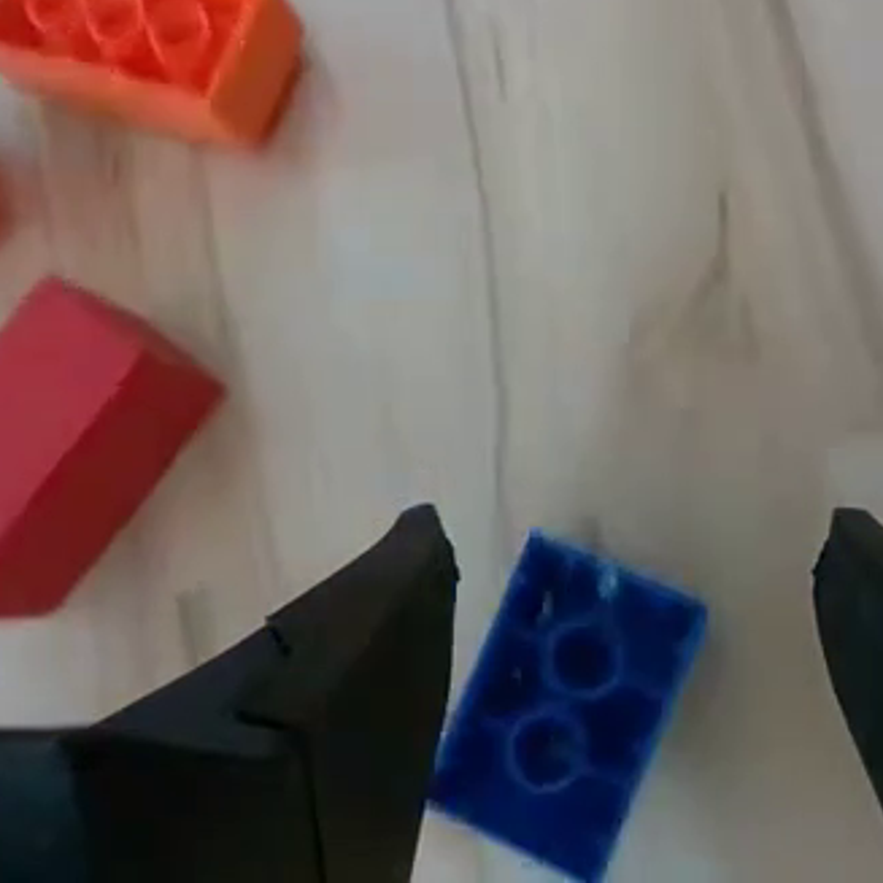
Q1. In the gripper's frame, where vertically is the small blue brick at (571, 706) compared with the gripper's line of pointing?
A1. In the gripper frame, the vertical correction needed to align with the small blue brick at (571, 706) is 3.9 cm down.

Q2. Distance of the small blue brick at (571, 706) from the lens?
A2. In camera coordinates, the small blue brick at (571, 706) has a depth of 14.2 cm.

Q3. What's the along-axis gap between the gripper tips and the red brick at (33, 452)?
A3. To be level with the red brick at (33, 452), the gripper must still advance 4.7 cm.

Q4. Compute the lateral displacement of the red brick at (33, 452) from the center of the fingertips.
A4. The arm's lateral step to align the jaws with the red brick at (33, 452) is 10.4 cm left.

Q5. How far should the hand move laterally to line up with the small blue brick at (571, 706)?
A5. The lateral shift required before the jaws line up with the small blue brick at (571, 706) is 0.7 cm left.

